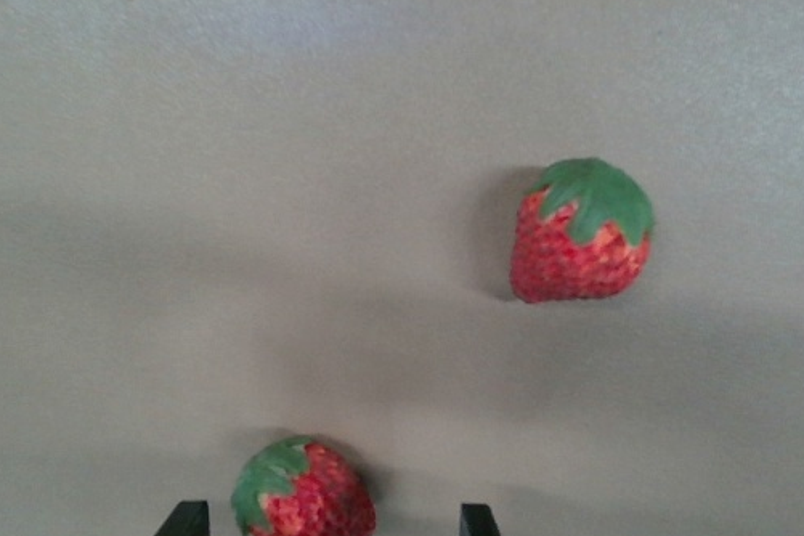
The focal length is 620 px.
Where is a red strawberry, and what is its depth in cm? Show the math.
Pixel: (302, 503)
Opposite edges: (242, 533), (353, 472)
Size in pixels = sqrt((353 - 242)^2 + (533 - 472)^2) = 127 px
Real size: about 3.3 cm
Distance = focal length * real size / size in pixels = 620 * 3.3 / 127 = 16.1 cm
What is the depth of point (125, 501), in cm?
17.9
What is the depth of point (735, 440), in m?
0.17
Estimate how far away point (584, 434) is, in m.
0.17
